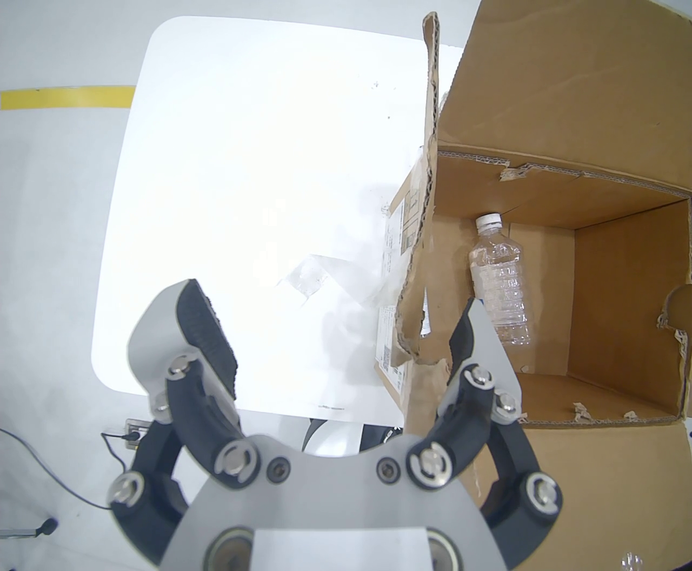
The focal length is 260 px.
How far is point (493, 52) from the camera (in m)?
0.13
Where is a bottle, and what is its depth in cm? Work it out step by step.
Location: (496, 256)
Edge pixels: (490, 213), (506, 345)
Apparent size = √((506 - 490)² + (345 - 213)²) = 133 px
Actual size ≈ 18.0 cm
Depth = focal length × actual size / apparent size = 260 × 18.0 / 133 = 35.2 cm
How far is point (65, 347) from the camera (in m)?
0.93
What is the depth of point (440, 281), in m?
0.38
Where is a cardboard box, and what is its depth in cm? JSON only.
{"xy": [563, 127], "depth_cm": 18.1}
